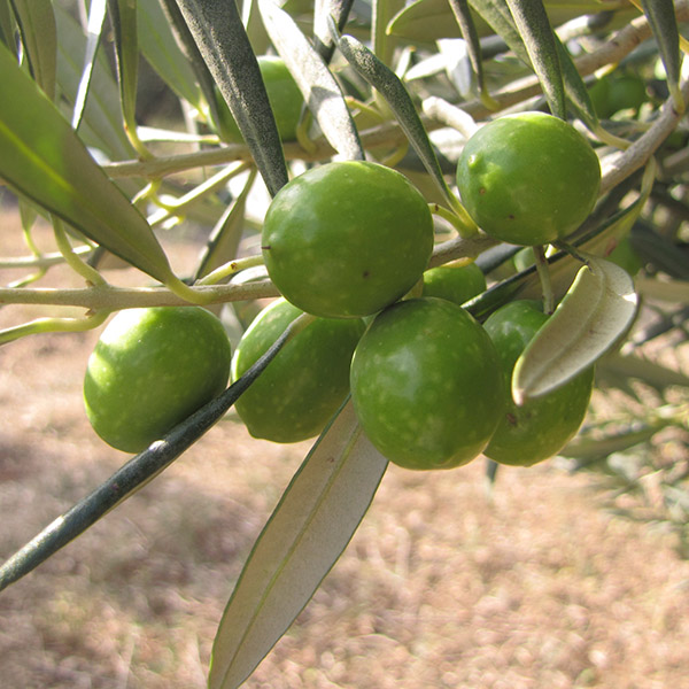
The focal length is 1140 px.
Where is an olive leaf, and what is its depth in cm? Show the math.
Location: (395, 105)
Edge pixels: (331, 24), (457, 203)
Size in the image = sqrt((457 - 331)**2 + (203 - 24)**2) = 219 px
Actual size ~ 2.8 cm
Depth = focal length * actual size / size in the image = 1140 * 2.8 / 219 = 14.6 cm
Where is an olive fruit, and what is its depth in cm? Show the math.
Location: (347, 239)
Edge pixels: (265, 262), (430, 215)
Size in the image = sqrt((430 - 265)**2 + (262 - 215)**2) = 172 px
Actual size ~ 2.0 cm
Depth = focal length * actual size / size in the image = 1140 * 2.0 / 172 = 13.3 cm
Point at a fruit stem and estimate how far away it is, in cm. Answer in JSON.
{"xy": [230, 269], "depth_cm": 15.0}
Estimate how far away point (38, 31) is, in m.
0.163
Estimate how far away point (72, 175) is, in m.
0.128
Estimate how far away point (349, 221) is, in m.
0.136
